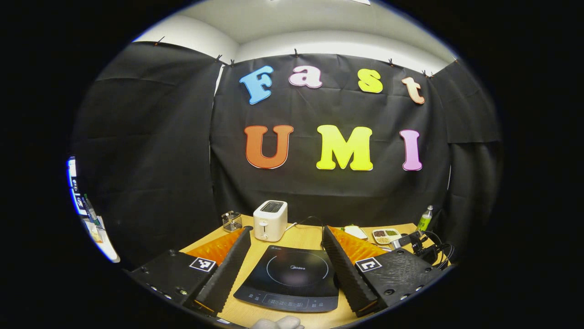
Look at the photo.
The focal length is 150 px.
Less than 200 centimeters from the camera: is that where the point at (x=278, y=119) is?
yes
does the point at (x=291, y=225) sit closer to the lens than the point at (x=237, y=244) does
no
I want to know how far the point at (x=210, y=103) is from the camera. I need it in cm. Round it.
81
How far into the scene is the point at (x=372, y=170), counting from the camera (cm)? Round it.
76
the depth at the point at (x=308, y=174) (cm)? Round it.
81
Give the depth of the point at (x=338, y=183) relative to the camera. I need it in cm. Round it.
79
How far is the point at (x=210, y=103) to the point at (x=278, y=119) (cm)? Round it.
52
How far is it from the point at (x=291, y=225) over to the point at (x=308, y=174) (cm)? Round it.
33
